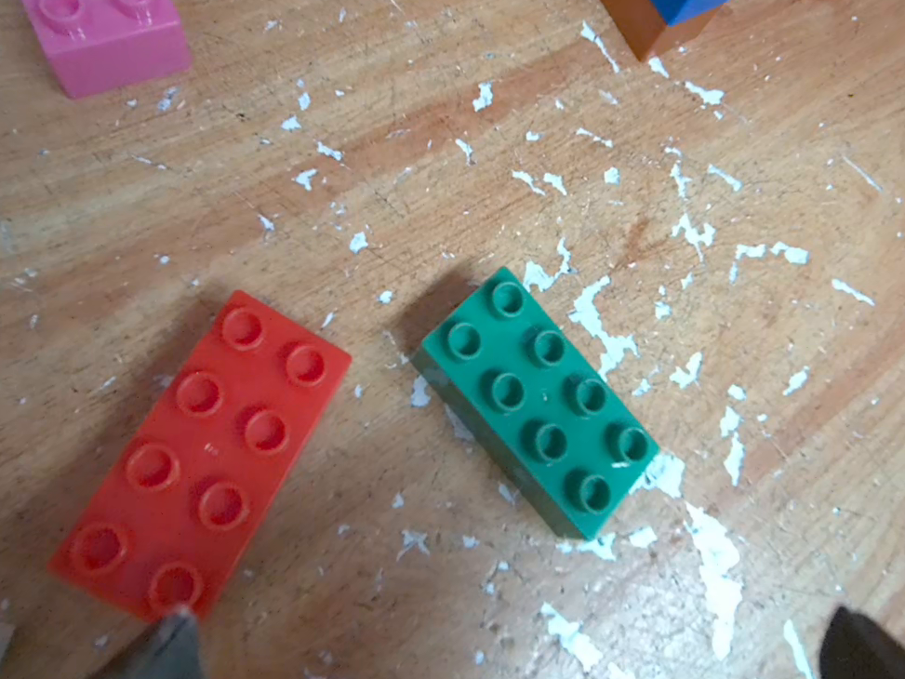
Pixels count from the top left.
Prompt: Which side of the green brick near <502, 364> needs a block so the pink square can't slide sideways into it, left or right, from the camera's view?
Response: Left.

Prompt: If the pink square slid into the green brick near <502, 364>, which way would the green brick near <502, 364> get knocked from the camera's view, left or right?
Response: Right.

